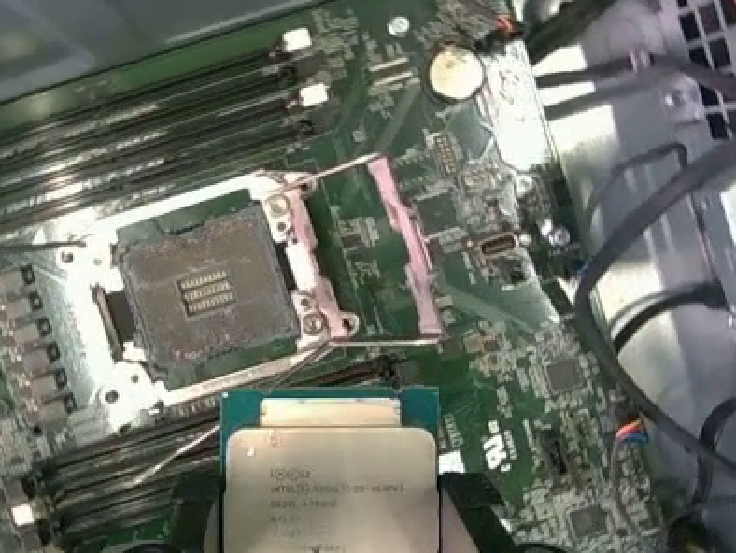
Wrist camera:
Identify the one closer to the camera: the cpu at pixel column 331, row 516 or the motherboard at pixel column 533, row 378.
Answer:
The cpu is nearer.
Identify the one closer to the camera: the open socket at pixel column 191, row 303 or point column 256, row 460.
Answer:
Point column 256, row 460 is nearer.
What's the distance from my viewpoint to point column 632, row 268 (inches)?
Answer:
Somewhere near 12.3 inches.
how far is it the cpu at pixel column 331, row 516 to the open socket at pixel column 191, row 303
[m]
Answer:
Roughly 0.148 metres in a straight line.
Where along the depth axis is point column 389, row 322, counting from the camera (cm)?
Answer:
Point column 389, row 322 sits about 29.1 centimetres away.
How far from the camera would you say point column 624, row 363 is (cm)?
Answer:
About 31.7 centimetres from the camera.
